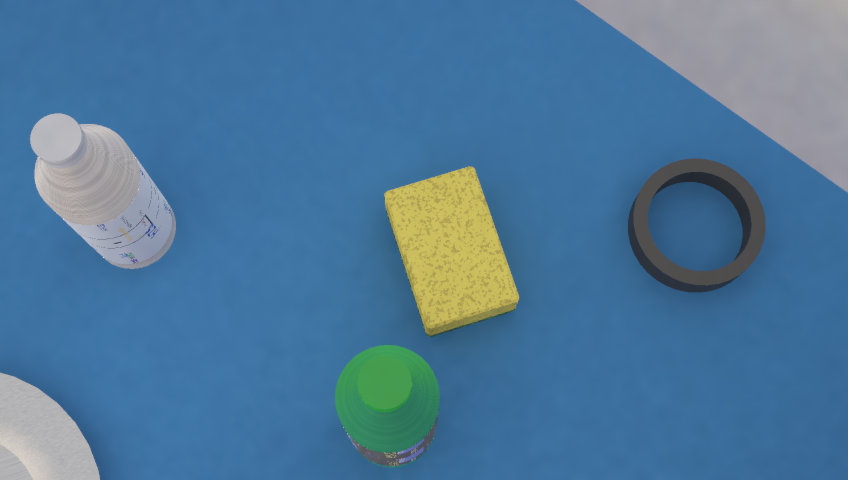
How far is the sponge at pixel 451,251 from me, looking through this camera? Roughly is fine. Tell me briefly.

The depth of the sponge at pixel 451,251 is 828 mm.

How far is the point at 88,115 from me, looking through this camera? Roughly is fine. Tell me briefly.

The depth of the point at 88,115 is 892 mm.

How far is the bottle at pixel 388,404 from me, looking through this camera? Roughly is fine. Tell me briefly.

The depth of the bottle at pixel 388,404 is 636 mm.

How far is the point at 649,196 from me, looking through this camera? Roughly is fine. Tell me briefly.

The depth of the point at 649,196 is 852 mm.

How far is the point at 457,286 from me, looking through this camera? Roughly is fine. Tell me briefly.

The depth of the point at 457,286 is 821 mm.

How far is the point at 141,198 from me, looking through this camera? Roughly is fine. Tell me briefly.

The depth of the point at 141,198 is 766 mm.

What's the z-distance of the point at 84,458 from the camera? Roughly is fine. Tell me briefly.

From where the picture was taken, the point at 84,458 is about 809 mm away.

